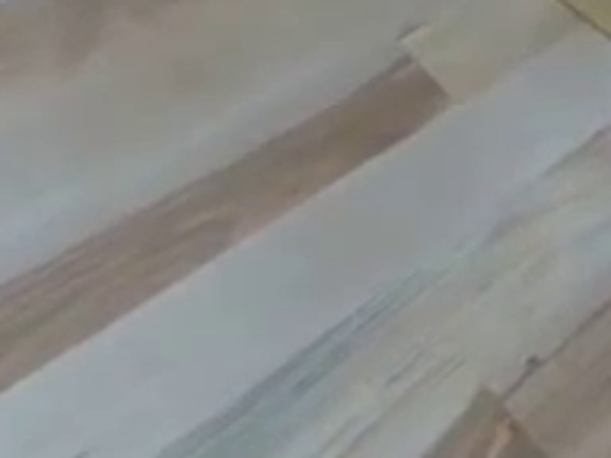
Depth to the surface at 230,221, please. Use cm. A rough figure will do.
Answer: 37 centimeters
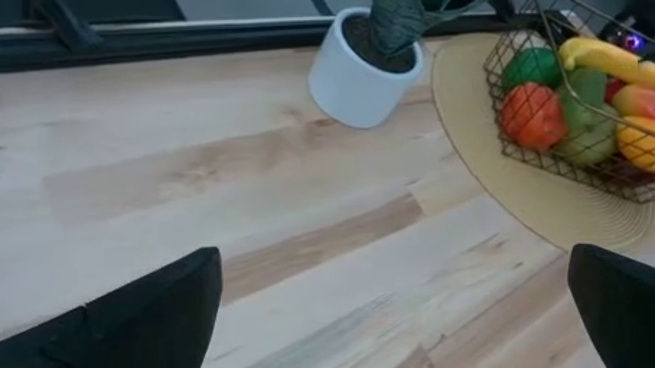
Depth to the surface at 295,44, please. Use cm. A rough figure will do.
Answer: 50 centimeters
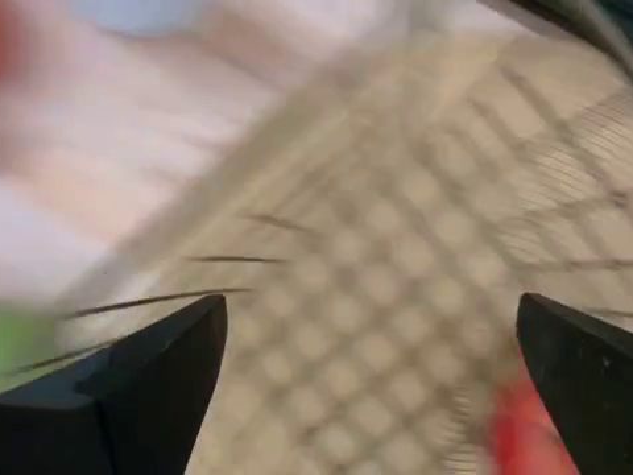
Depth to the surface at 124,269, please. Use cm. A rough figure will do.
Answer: 27 centimeters
